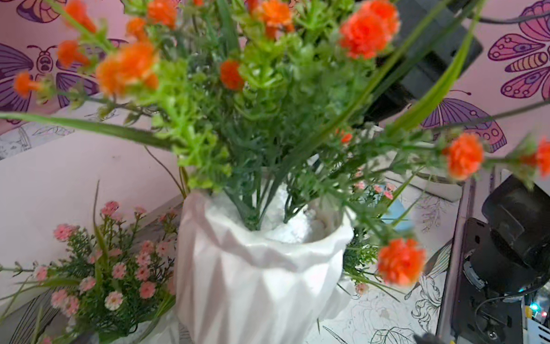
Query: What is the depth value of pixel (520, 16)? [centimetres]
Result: ~51.4 centimetres.
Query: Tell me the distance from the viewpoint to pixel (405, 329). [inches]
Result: ~14.5 inches.
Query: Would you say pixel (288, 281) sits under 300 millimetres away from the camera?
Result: Yes.
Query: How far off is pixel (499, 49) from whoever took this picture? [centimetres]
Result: ~54.9 centimetres.
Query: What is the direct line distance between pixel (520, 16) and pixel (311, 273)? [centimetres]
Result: ~59.3 centimetres.
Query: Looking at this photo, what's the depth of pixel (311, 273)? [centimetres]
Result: ~13.8 centimetres.
